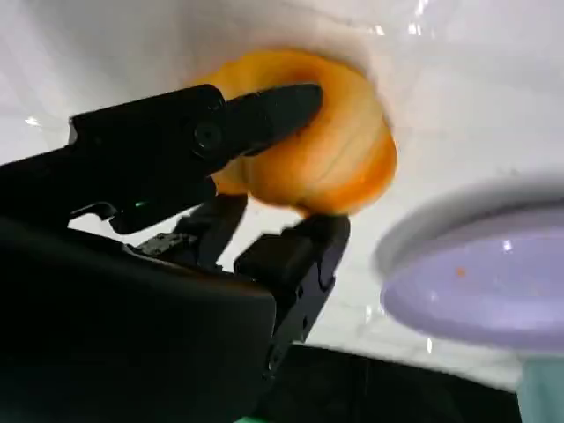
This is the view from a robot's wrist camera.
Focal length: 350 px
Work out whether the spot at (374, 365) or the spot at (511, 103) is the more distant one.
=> The spot at (374, 365)
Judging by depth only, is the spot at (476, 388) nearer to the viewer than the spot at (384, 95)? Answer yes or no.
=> No
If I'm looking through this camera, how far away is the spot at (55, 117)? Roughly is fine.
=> 188 millimetres
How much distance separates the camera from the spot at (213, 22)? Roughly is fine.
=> 134 millimetres
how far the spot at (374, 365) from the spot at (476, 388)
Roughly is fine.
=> 210 millimetres
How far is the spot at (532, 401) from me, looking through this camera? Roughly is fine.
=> 371 millimetres
